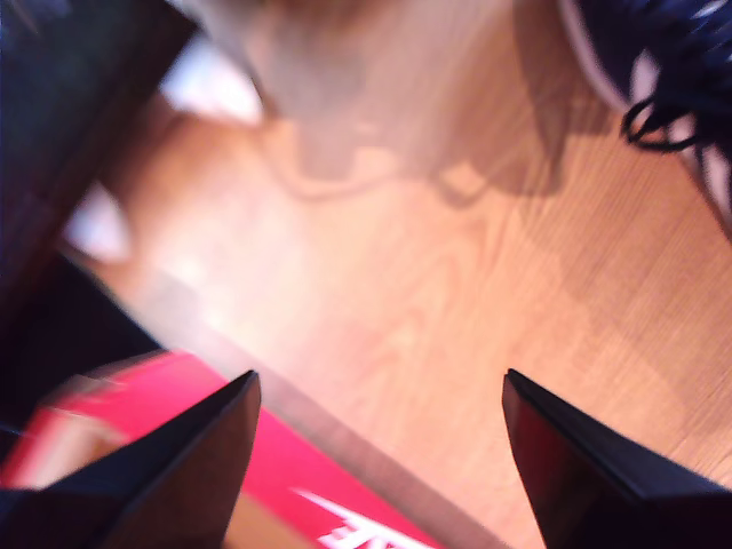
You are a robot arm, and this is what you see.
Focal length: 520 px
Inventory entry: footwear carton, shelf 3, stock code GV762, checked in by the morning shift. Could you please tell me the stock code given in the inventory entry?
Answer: The stock code is GV762.
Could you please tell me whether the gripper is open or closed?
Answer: The gripper is open.
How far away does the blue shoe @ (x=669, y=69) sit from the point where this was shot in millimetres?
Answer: Around 235 millimeters.
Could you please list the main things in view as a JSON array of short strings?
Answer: ["wood-grain surface", "red box with white lettering", "dark blue shoe with laces", "dark object at the upper left", "two gripper fingers"]
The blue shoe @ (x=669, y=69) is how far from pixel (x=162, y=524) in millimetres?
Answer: approx 262 millimeters
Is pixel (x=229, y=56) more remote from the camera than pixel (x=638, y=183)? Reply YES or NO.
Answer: YES
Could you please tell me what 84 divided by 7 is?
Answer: 84 divided by 7 is 12.
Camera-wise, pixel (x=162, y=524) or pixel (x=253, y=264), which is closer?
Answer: Pixel (x=162, y=524) is the nearer one.
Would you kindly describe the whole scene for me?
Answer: The camera looks at a warm brown, wood-grain surface with part of a red, white-lettered box at the lower left and a dark blue laced shoe at the upper right. A dark object fills the upper left, and a blurry pale shape is at the top. Two dark gripper fingers reach in from the bottom, and much of the picture is blurred.
